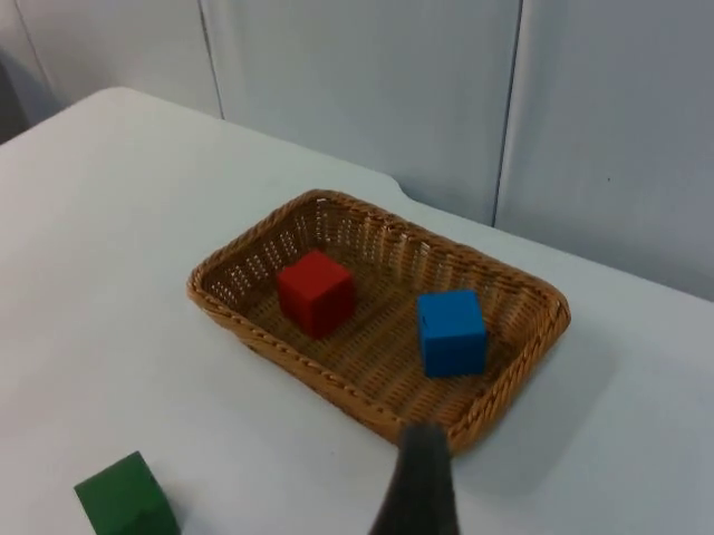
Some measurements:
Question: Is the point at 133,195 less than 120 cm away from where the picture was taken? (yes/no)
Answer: yes

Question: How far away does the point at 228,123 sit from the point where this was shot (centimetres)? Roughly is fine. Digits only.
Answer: 92

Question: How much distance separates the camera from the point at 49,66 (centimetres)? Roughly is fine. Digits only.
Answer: 107

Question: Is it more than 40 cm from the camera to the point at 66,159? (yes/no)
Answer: yes

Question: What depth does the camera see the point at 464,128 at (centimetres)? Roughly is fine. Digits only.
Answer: 71

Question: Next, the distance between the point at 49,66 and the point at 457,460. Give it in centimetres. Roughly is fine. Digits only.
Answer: 91

